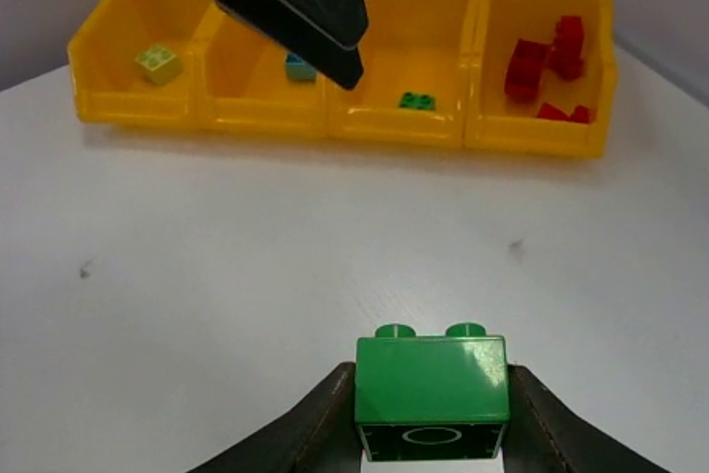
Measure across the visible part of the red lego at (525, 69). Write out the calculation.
Actual size ≈ 5.4 cm
Edges: (517, 98), (534, 42)
Apparent size = √((534 − 517)² + (98 − 42)²) = 59 px
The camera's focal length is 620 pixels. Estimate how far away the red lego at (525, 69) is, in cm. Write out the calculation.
Depth = focal length × actual size ÷ apparent size = 620 × 5.4 ÷ 59 = 56.7 cm
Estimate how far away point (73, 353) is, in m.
0.466
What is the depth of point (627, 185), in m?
0.544
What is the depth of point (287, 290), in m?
0.491
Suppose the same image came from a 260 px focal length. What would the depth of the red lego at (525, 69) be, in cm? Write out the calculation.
Depth = focal length × actual size ÷ apparent size = 260 × 5.4 ÷ 59 = 23.8 cm
